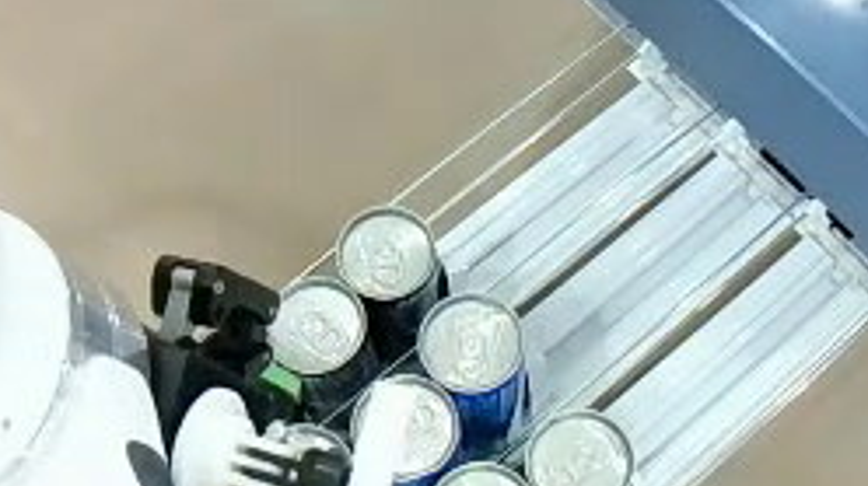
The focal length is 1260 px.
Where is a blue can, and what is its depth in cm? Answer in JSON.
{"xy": [470, 333], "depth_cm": 60.5}
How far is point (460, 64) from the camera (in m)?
0.831
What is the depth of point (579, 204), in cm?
78.4
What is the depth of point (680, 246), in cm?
77.5
